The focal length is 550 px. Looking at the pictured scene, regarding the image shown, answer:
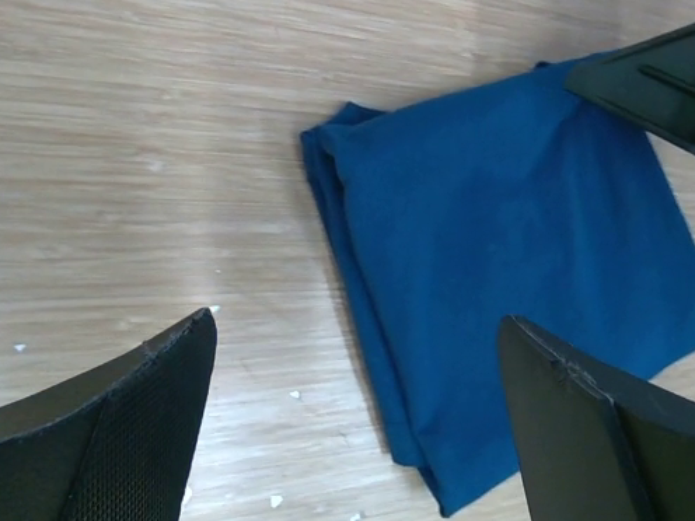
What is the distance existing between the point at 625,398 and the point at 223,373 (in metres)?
0.212

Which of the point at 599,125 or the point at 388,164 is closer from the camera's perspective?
the point at 388,164

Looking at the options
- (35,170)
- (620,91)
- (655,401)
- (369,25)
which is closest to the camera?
(655,401)

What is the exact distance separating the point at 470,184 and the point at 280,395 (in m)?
0.144

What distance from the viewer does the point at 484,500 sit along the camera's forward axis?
0.321m

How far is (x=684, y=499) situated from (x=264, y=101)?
250 millimetres

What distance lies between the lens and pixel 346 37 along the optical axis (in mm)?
289

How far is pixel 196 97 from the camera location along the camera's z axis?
26.3 cm

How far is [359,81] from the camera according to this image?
29.1 cm

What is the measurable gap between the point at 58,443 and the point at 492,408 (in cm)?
25.6

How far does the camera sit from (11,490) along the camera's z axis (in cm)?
6.4

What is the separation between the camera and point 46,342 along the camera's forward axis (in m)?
0.242

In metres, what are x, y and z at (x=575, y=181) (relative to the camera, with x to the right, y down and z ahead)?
(0.128, -0.045, 0.303)

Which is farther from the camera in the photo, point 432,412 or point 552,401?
point 432,412

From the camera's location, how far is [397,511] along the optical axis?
0.301m

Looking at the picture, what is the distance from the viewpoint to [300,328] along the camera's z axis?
0.922 ft

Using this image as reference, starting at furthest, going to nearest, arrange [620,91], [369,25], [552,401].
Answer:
[369,25]
[620,91]
[552,401]

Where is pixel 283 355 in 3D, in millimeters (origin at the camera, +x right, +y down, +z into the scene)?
(-32, 47, 278)

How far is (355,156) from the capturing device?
0.257m

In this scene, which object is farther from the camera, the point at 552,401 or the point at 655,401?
the point at 552,401

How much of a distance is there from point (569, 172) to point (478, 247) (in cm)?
7.1

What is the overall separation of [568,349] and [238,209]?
0.624 feet

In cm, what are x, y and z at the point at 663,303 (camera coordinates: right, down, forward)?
(18.9, 2.6, 31.9)
